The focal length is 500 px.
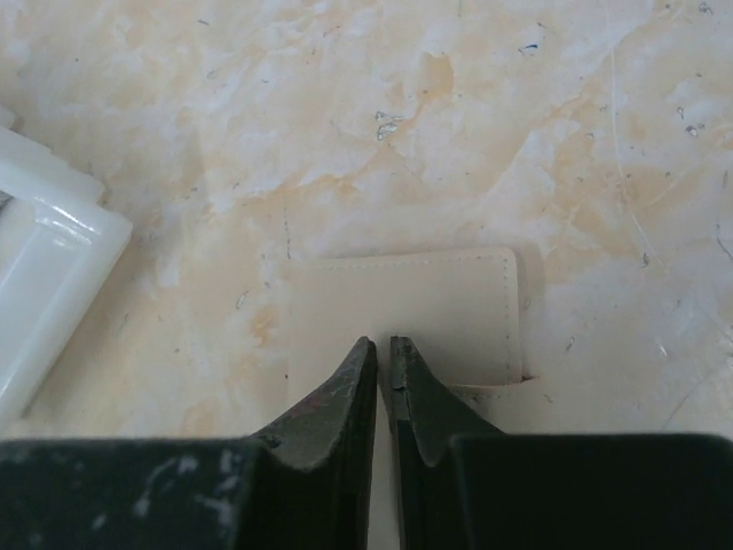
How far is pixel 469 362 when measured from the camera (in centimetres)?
15.5

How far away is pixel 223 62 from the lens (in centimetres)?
22.9

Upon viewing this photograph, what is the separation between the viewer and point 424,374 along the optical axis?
0.369 ft

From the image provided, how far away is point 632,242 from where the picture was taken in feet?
0.470

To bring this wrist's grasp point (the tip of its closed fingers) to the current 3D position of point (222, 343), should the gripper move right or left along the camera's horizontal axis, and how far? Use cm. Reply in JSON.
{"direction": "left", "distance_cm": 6.2}

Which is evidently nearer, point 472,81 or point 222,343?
point 472,81

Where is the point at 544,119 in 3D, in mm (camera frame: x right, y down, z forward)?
(60, -52, 162)

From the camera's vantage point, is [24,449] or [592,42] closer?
[24,449]

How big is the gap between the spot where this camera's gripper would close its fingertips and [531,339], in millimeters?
45

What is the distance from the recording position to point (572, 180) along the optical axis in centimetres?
15.4

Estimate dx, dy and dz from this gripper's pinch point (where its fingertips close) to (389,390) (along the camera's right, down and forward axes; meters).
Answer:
(0.001, 0.015, 0.007)

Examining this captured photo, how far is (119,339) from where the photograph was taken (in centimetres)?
21.9

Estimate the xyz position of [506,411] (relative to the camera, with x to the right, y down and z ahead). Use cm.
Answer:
(4.3, 4.2, 14.8)

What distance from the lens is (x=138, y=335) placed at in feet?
0.706

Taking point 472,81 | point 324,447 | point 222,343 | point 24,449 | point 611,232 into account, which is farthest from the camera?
point 222,343

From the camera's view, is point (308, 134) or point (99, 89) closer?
point (308, 134)

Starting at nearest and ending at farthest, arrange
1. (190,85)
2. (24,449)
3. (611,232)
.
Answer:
1. (24,449)
2. (611,232)
3. (190,85)

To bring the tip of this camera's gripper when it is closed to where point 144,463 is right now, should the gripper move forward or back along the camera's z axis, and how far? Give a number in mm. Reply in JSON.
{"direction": "back", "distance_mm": 115}

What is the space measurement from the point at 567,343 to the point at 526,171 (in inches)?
2.27

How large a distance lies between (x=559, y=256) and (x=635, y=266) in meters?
0.022

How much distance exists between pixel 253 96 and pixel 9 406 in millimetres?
155

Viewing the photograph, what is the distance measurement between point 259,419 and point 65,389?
103 mm

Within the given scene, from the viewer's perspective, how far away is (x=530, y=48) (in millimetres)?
170

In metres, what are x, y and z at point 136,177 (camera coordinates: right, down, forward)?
(-0.106, -0.045, 0.236)

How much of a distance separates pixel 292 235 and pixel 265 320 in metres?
0.034

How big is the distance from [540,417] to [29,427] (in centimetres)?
22.2

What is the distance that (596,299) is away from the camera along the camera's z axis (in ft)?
0.474
